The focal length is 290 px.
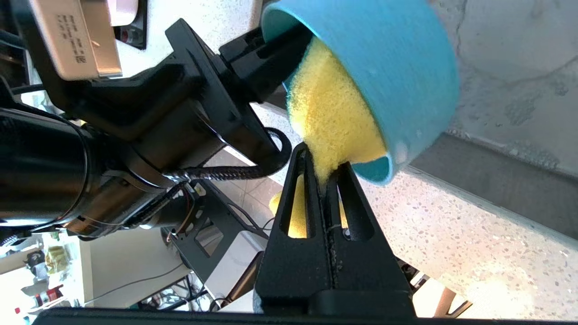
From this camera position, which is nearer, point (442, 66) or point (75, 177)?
point (442, 66)

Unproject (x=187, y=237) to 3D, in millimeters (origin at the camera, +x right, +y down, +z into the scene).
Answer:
(-211, 150, 596)

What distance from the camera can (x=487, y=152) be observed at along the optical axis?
0.441 meters

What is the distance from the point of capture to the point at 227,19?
435mm

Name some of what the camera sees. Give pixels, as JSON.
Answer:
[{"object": "yellow sponge", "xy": [332, 118]}, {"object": "bowl", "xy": [388, 59]}]

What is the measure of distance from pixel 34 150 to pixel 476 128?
0.535 m

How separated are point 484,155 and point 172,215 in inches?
21.33

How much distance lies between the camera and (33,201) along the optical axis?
157 millimetres

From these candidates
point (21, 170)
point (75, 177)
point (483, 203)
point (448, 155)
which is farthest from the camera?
point (448, 155)

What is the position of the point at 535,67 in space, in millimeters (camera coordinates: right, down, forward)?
(348, -138, 408)

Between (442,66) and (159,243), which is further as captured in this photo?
(159,243)

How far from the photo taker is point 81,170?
0.557 feet

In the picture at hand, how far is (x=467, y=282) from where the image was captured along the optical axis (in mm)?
299

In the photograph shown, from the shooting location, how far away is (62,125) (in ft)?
0.546

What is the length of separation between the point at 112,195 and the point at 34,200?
4.1cm

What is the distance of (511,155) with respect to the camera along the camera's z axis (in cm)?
42.3

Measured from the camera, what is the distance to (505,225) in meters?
0.267

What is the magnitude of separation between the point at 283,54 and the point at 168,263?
1.890 meters
